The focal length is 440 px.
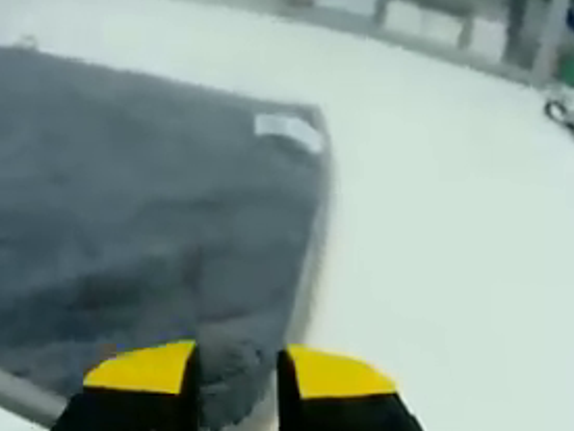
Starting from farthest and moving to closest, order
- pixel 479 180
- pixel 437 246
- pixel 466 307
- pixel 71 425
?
pixel 479 180
pixel 437 246
pixel 466 307
pixel 71 425

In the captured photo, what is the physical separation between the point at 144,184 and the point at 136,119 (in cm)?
9.0

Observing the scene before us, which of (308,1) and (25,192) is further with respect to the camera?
(308,1)

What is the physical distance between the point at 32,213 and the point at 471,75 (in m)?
0.97

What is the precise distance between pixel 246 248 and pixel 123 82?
0.791ft

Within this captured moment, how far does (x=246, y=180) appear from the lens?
255 millimetres

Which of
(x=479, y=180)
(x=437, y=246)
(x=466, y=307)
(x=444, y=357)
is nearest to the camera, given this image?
(x=444, y=357)

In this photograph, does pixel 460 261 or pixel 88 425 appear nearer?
pixel 88 425

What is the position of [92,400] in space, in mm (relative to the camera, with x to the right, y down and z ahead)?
(-37, 39, 76)

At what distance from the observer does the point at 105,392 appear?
0.08m

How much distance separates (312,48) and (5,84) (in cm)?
54.5

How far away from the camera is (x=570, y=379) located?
0.555 feet

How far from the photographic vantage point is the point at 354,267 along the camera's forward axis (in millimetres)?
215

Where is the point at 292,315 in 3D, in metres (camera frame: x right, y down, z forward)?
(0.003, 0.040, 0.171)

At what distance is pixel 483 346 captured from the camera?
184mm

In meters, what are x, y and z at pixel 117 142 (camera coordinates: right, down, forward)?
(-0.105, -0.044, 0.257)

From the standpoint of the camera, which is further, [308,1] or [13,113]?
[308,1]

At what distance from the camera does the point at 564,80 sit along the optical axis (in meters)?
2.43

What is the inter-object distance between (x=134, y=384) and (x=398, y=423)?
55mm

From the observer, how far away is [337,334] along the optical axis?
0.17 m

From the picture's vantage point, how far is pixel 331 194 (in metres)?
0.27

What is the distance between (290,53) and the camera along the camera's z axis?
0.65 m

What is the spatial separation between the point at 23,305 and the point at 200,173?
0.14m
